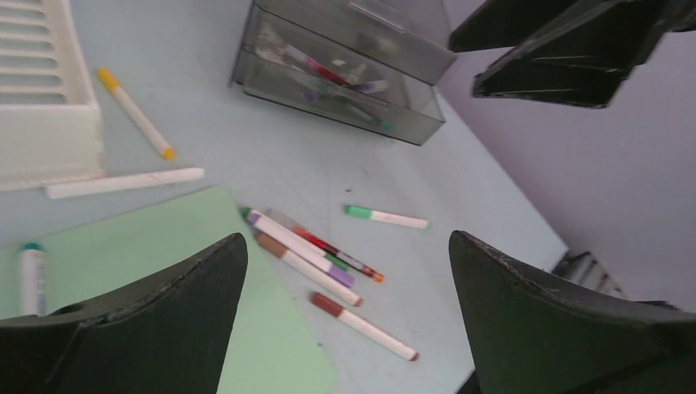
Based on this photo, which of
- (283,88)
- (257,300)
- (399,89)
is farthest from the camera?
(399,89)

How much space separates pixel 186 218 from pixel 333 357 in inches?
7.32

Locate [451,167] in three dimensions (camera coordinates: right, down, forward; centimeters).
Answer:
(16.8, -5.2, 58.7)

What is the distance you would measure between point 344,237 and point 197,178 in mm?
168

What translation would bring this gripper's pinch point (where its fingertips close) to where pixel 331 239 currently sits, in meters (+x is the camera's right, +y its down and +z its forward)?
(-0.018, 0.028, 0.244)

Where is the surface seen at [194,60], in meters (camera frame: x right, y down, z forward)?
(-0.196, -0.174, 0.443)

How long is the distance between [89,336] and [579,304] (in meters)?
0.093

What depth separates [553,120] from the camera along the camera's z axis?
632mm

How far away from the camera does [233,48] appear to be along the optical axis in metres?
0.490

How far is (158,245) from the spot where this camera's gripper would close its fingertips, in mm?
224

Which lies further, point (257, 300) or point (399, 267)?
point (399, 267)

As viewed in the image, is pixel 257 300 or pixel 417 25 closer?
pixel 257 300

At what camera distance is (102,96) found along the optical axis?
0.353 metres

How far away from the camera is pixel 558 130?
0.631 m

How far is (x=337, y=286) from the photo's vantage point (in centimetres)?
35.3

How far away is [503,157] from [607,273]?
283 mm

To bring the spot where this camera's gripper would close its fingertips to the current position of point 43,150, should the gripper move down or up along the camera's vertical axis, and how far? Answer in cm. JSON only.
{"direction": "up", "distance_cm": 5.2}

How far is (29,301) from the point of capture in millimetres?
233

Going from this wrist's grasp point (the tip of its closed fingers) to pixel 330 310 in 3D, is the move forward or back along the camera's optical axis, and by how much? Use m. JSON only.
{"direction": "forward", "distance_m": 0.190}

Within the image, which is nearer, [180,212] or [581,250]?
[180,212]

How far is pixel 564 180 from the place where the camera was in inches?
25.50

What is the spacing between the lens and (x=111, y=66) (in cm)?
37.8

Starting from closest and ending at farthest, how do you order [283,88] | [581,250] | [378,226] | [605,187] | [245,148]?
[283,88] < [245,148] < [378,226] < [605,187] < [581,250]

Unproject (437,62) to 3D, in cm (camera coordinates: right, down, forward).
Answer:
(11.1, -17.1, 44.3)

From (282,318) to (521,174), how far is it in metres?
0.572

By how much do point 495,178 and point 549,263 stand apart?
0.168m

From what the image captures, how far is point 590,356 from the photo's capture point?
0.062 metres
